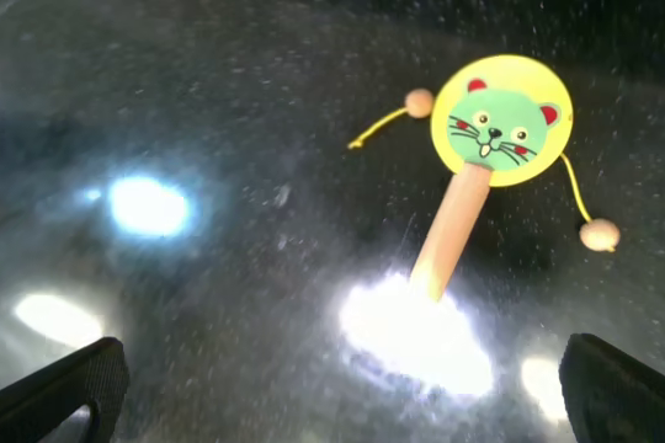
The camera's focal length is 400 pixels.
How long does the plain wooden handle measure from end to end, in inches?
Answer: 2.1 inches
Wider than 1 inch? I mean the plain wooden handle. Return a boolean.
Answer: false
How much is the distance from the rattle at (500, 111) to the plain wooden handle at (457, 214), in inches?
Answer: 1.7 inches
How far away from the viewer does the rattle sit, in inches?
Answer: 6.0 inches
